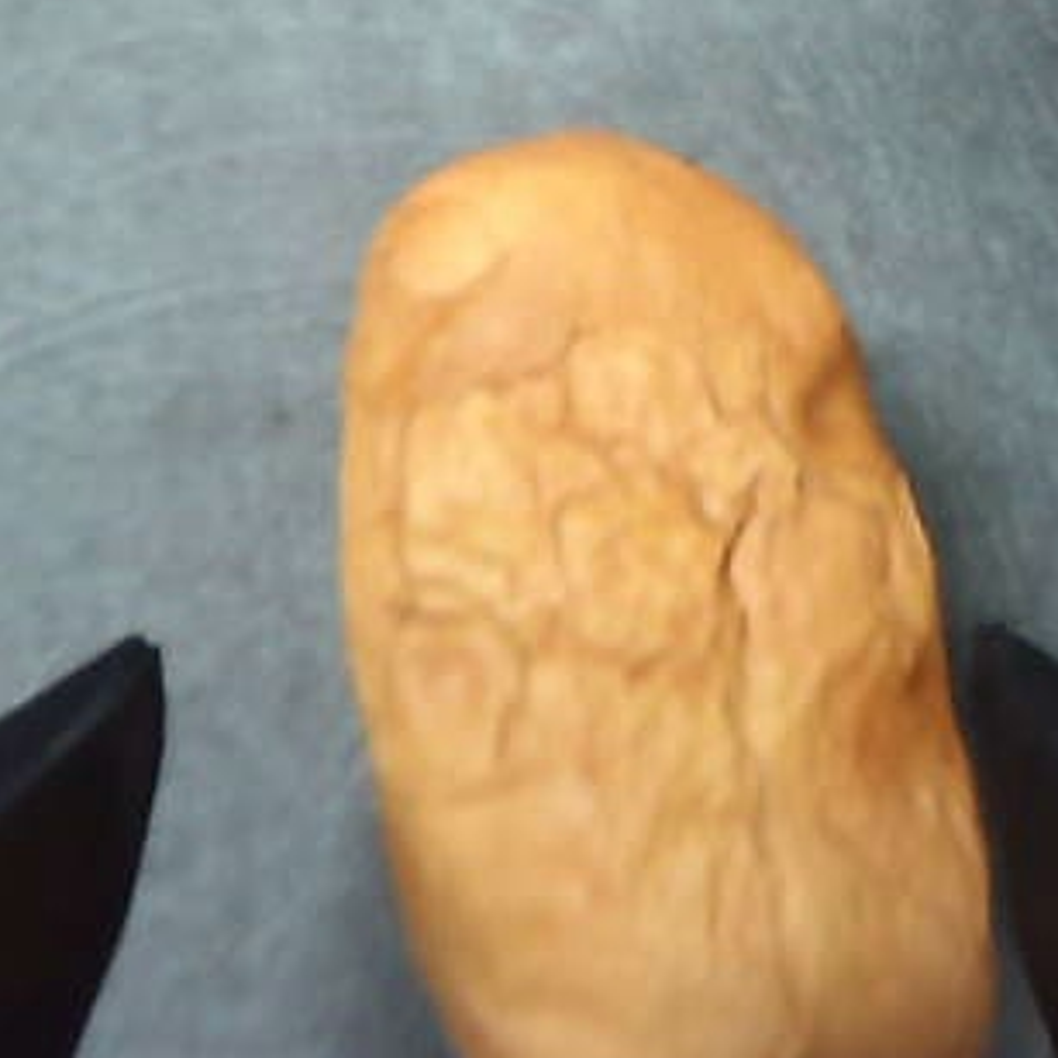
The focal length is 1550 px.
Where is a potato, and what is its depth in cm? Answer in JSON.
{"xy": [649, 635], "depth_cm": 12.3}
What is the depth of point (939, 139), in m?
0.192
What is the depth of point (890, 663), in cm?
12.3
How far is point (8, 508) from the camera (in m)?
0.170
